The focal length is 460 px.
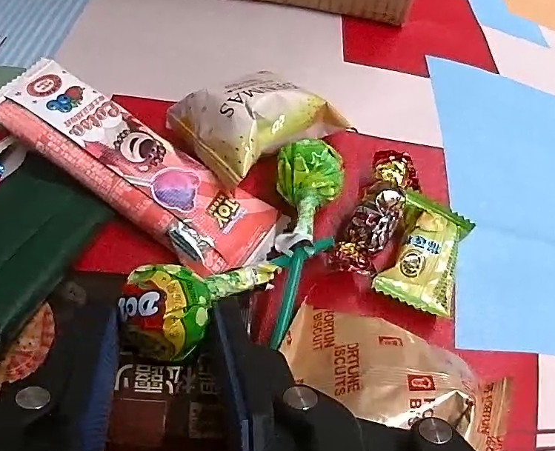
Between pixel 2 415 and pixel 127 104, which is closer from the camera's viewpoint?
pixel 2 415

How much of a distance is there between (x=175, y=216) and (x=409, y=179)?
0.088 metres

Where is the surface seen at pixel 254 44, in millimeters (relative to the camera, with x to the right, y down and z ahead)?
(-9, -88, 213)

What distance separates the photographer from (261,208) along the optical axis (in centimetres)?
16.2

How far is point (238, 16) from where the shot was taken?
0.224 metres

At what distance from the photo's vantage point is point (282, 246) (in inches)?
5.91

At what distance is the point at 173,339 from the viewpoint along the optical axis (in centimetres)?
10.4

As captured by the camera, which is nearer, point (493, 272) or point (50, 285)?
point (50, 285)

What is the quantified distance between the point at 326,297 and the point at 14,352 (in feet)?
0.329

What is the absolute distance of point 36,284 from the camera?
0.382 feet

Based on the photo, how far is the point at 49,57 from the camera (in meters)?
0.196

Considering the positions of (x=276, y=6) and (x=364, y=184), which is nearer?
(x=364, y=184)

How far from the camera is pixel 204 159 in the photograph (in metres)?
0.160

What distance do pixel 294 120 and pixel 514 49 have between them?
187 mm

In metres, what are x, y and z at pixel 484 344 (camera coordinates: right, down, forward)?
(0.078, 0.044, 0.152)

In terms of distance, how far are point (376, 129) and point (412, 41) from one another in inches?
3.05

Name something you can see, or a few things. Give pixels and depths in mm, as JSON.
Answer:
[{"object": "lollipop", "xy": [168, 309], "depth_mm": 103}]

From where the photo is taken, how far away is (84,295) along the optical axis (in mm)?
127
